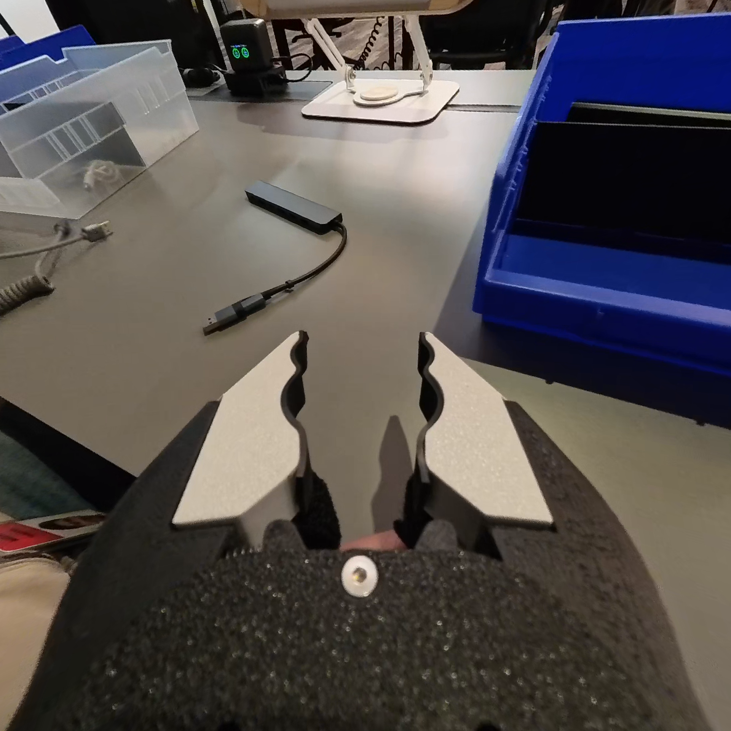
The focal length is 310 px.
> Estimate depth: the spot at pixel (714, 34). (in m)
0.246 metres.
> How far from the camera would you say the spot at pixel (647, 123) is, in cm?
Its depth is about 25.6 centimetres.
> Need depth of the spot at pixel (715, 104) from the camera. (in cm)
I'd say 26.9 centimetres.
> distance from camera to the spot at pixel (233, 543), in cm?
Close to 6.1 centimetres.
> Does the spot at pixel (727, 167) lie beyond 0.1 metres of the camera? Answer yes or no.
Yes
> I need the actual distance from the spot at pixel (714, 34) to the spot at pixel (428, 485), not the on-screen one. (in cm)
Around 43.2 centimetres.
